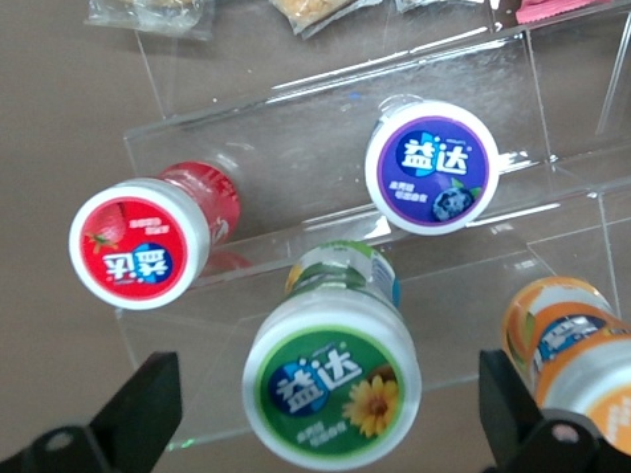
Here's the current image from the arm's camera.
> tool tip to the orange-lidded canister at (619, 371), distance please
(Unit: cm)
The distance separating the orange-lidded canister at (619, 371) from the fingertips is 8.8 centimetres.
> What is the green gum at (333, 379)'s position relative to the fingertips, in the tool frame, in cm?
Seen from the gripper's frame, the fingertips reach the green gum at (333, 379) by moving 0.0 centimetres to the left, 0.7 centimetres down and 0.1 centimetres back.
